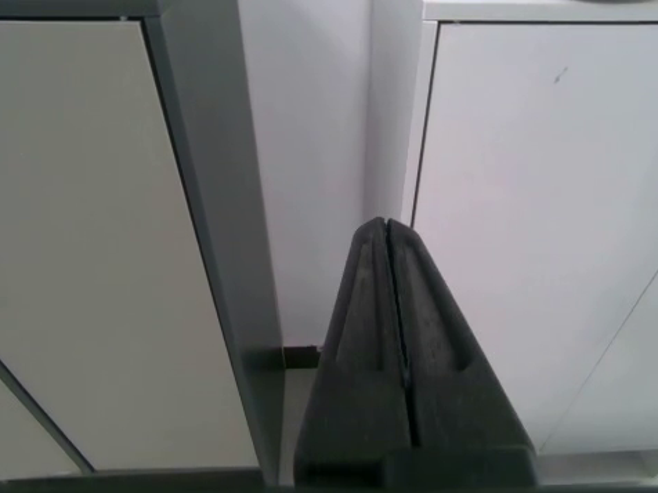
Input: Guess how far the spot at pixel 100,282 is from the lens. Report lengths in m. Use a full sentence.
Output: The spot at pixel 100,282 has a depth from the camera of 0.375m.
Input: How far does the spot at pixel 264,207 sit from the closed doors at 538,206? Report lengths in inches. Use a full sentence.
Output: Taking depth into account, the closed doors at 538,206 and the spot at pixel 264,207 are 15.1in apart.
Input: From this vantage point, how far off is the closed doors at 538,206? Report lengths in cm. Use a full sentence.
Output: The distance from the camera to the closed doors at 538,206 is 31.9cm.
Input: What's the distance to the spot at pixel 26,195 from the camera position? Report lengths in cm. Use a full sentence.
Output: The camera is separated from the spot at pixel 26,195 by 32.2cm.
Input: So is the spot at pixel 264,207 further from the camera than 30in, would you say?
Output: no
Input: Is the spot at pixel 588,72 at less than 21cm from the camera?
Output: no
